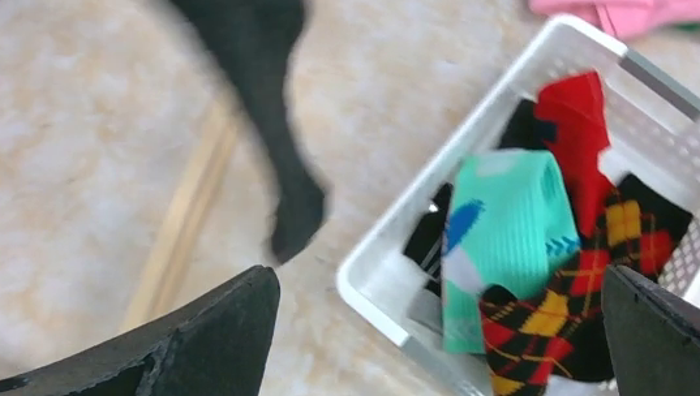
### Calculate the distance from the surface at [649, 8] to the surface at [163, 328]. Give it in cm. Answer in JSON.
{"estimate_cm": 56.3}

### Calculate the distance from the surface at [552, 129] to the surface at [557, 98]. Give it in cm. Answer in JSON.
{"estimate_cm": 2.5}

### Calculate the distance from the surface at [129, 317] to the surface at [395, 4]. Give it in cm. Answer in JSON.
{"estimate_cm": 36.2}

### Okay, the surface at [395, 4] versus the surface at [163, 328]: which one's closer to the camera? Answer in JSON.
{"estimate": "surface at [163, 328]"}

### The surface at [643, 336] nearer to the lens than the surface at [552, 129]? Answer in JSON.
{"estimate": true}

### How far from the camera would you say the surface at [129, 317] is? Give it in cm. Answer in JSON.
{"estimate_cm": 41.6}

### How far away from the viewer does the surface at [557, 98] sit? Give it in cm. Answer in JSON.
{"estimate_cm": 42.8}

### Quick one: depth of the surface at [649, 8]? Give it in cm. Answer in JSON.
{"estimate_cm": 51.4}

